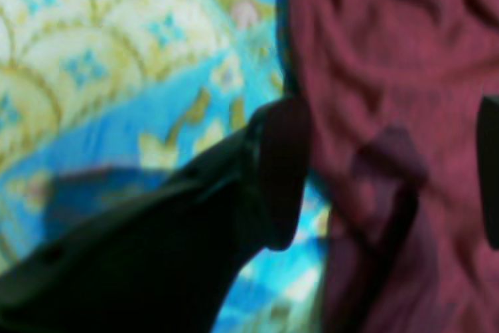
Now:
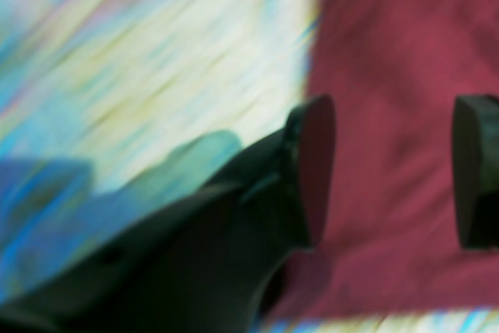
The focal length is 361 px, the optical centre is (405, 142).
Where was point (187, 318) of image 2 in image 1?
on the gripper
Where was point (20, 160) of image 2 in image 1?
out of view
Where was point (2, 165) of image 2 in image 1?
out of view
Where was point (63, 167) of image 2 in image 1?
out of view
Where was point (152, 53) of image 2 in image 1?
out of view
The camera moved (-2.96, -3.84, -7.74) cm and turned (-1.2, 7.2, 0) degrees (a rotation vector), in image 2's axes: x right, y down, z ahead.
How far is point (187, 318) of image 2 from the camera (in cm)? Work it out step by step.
Match in image 1: it moves with the camera, so can't triangulate
Depth by eye ≈ 6.2 cm
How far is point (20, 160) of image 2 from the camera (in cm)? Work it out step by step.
Match in image 1: out of view, so can't triangulate
Depth by eye ≈ 14.7 cm
